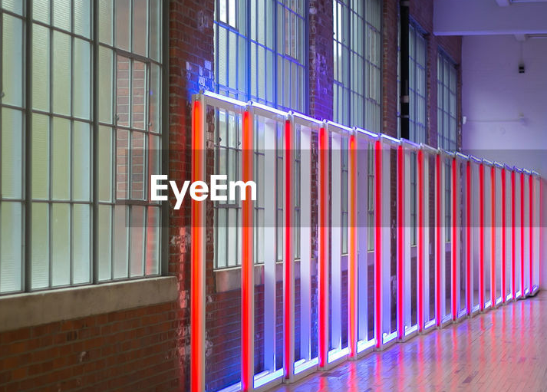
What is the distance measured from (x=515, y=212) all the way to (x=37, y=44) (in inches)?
552

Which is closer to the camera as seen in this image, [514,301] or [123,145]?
[123,145]

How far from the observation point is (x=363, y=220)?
10.6 meters

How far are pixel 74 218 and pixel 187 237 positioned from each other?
144 cm

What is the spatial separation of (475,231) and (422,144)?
7164mm

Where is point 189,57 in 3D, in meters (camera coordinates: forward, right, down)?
(7.12, -0.58, -0.95)

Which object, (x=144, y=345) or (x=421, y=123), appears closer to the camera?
(x=144, y=345)

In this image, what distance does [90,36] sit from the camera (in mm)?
5937

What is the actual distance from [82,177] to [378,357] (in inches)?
213

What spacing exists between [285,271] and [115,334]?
2683 millimetres

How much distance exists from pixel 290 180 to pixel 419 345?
3807 mm

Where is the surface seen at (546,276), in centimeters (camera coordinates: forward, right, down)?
(2028, 536, 158)

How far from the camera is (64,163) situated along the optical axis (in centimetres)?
564

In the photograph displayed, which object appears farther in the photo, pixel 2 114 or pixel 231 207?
pixel 231 207

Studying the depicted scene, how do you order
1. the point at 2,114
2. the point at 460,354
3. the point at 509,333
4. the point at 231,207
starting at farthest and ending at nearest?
the point at 509,333, the point at 460,354, the point at 231,207, the point at 2,114

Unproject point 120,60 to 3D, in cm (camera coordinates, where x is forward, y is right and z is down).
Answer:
(633, -94, -83)

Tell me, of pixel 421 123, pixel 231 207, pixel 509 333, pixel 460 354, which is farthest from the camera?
pixel 421 123

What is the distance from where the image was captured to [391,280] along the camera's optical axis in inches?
510

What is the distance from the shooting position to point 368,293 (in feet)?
40.8

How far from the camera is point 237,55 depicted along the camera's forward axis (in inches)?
333

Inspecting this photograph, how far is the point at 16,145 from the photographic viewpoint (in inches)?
203

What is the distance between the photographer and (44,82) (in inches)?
214

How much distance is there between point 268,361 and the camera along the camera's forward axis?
27.5 ft
